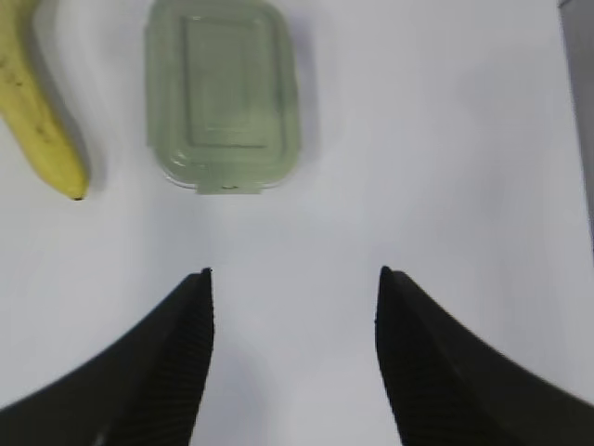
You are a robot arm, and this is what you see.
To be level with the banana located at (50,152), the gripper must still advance 0.201 meters.
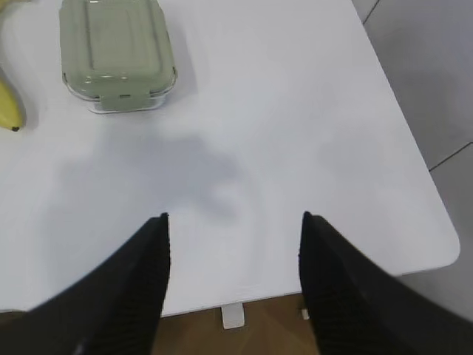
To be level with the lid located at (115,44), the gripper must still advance 0.278 meters.
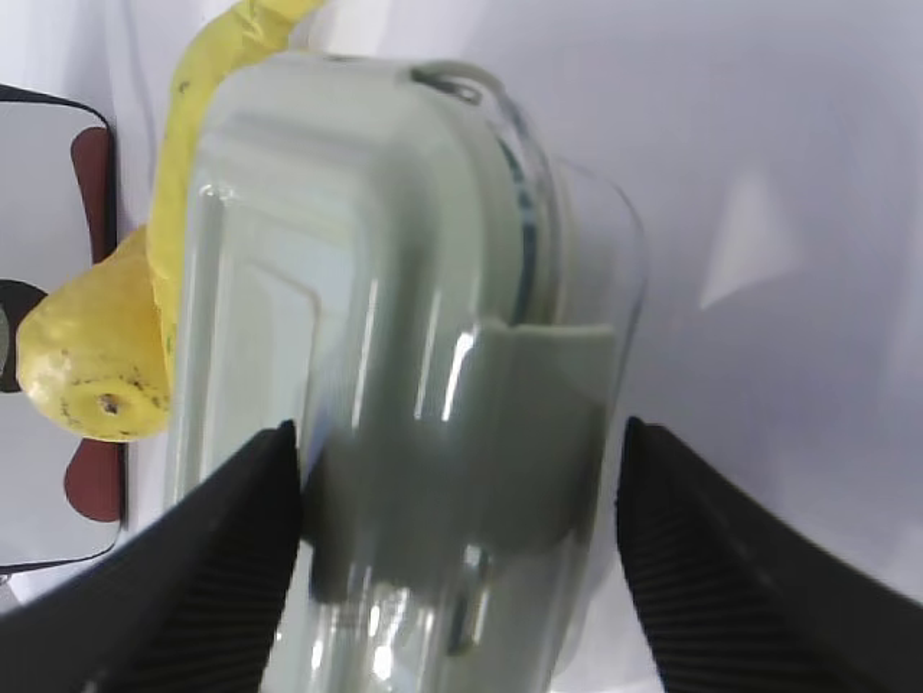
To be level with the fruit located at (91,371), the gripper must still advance 0.124 meters.
